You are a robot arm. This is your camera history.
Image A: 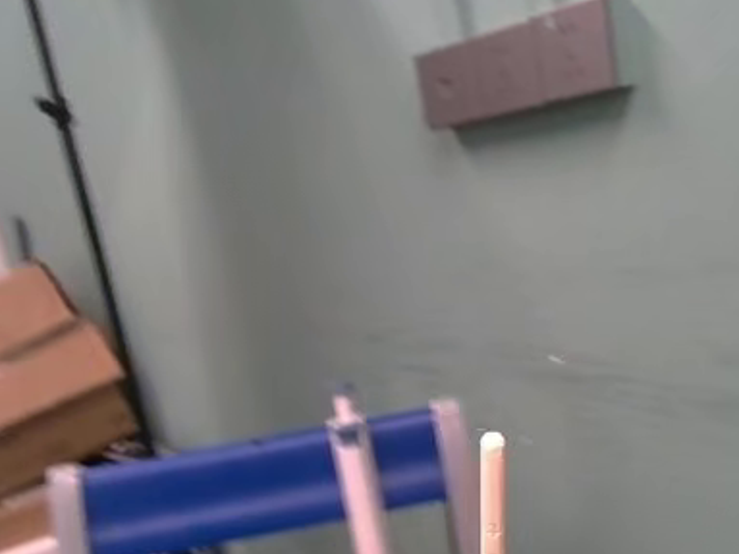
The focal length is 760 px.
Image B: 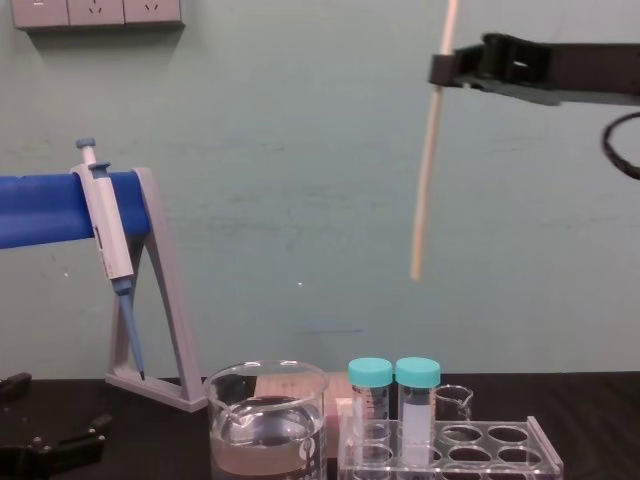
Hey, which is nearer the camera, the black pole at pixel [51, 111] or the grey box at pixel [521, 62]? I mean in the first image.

the grey box

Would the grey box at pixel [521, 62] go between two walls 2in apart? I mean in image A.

no

